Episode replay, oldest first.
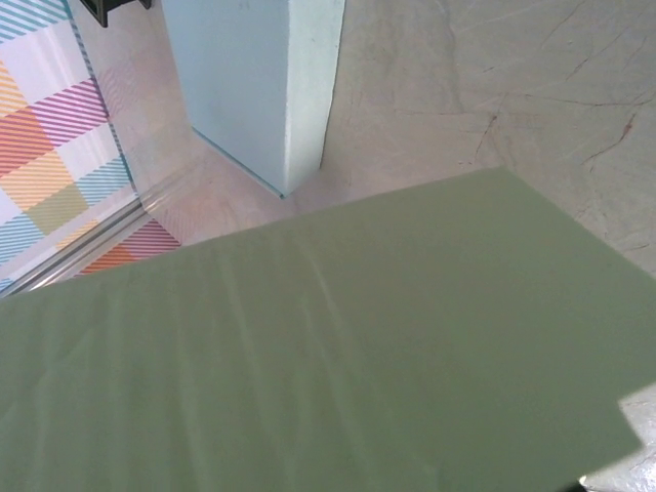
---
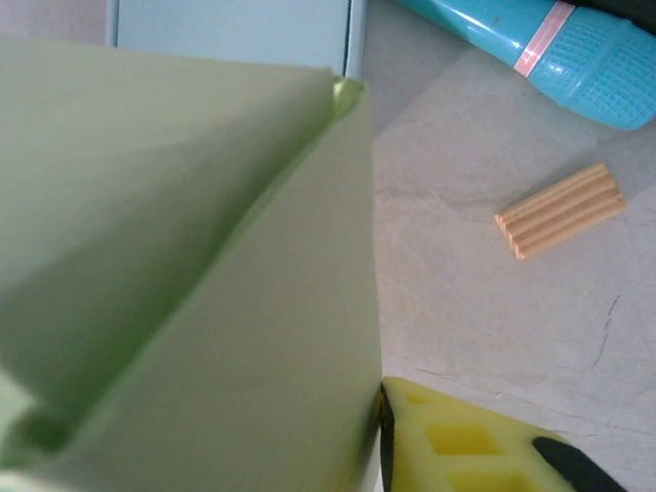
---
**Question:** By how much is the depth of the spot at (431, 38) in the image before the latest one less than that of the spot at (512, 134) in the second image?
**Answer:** 48 mm

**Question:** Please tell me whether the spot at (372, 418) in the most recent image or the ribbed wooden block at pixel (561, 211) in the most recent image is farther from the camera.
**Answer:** the ribbed wooden block at pixel (561, 211) in the most recent image

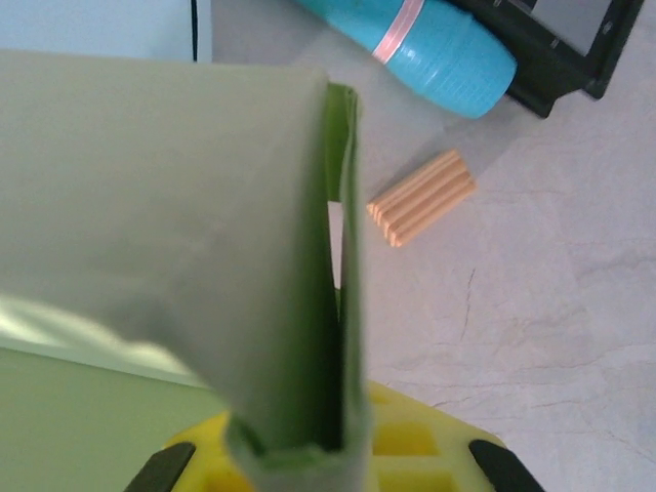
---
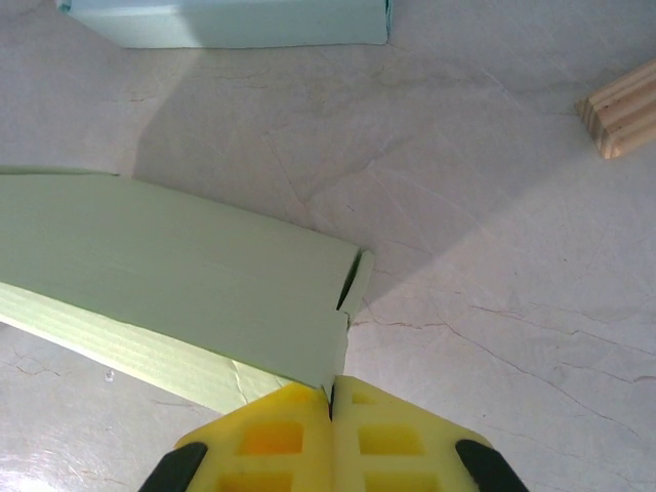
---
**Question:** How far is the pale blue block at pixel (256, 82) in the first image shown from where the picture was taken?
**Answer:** 230 mm

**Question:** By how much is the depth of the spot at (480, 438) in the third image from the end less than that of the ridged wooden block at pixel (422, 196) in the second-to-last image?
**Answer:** 161 mm

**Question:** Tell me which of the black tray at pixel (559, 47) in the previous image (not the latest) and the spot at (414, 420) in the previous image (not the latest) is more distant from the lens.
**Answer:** the black tray at pixel (559, 47) in the previous image (not the latest)

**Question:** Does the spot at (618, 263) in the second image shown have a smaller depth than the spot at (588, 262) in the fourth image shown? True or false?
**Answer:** false

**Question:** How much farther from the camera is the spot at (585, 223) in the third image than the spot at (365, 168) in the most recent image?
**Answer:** 69 mm

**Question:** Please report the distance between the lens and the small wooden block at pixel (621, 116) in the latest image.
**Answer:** 168 mm

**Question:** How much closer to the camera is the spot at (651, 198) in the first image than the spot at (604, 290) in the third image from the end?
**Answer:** 59 mm

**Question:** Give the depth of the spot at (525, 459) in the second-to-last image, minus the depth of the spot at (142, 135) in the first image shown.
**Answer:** -273 mm

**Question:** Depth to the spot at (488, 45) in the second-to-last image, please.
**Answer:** 203 mm

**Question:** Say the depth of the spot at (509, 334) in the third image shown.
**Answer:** 262 mm

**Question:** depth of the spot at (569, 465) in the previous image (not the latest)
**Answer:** 278 mm

